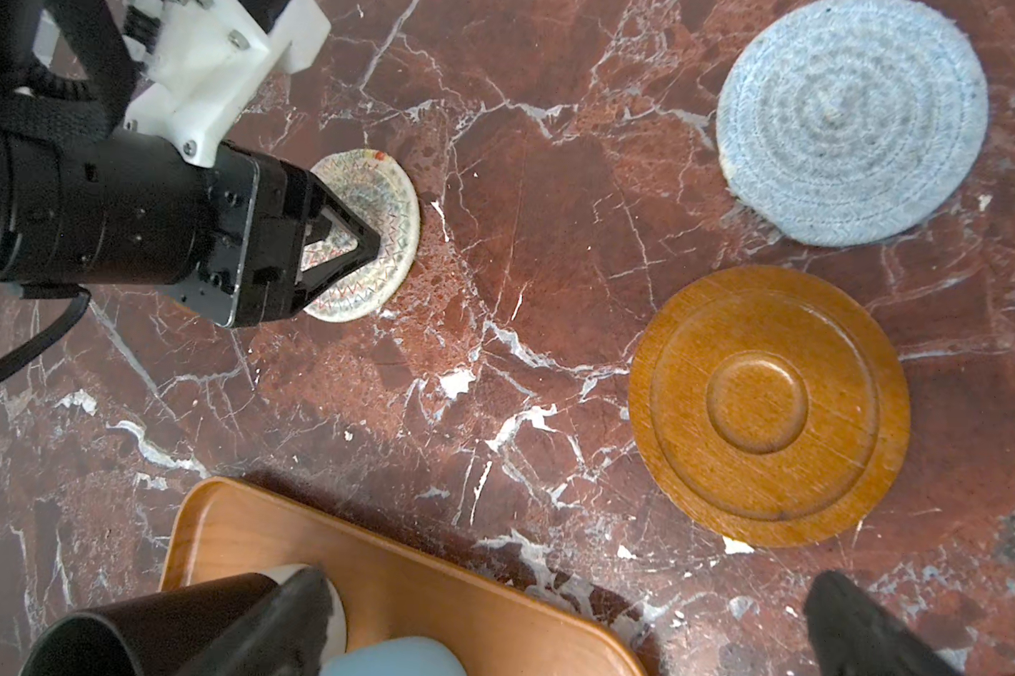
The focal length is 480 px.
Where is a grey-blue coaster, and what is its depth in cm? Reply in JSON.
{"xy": [851, 118], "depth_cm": 21.2}
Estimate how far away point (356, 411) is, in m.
0.287
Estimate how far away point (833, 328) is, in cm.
19.9
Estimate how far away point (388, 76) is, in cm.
31.9
